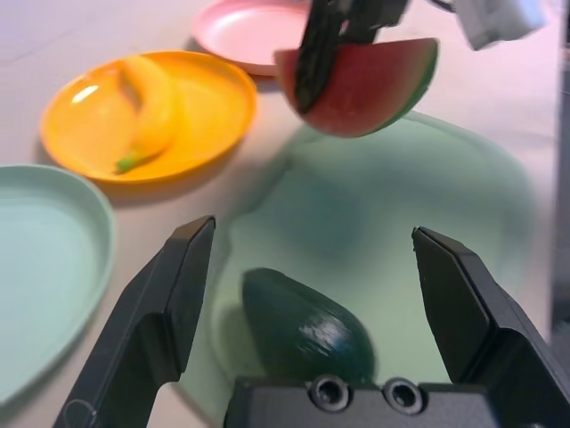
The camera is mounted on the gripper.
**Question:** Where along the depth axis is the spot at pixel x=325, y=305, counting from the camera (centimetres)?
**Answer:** 17.9 centimetres

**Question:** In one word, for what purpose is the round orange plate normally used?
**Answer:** Serving

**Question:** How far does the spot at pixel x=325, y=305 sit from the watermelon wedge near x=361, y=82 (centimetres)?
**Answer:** 13.5 centimetres

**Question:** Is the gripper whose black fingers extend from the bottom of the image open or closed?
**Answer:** The gripper is open.

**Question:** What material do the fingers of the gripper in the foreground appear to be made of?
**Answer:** Black plastic

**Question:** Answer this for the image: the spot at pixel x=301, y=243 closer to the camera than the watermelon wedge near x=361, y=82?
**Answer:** no

